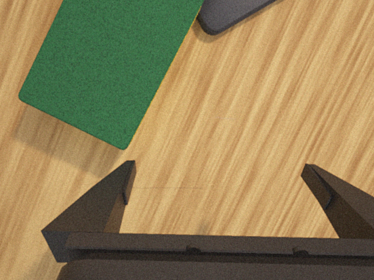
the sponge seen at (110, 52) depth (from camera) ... 5.1 in
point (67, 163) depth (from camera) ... 6.4 in
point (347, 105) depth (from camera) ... 7.7 in
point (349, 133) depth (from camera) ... 7.8 in
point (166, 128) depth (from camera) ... 6.8 in
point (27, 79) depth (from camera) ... 4.9 in
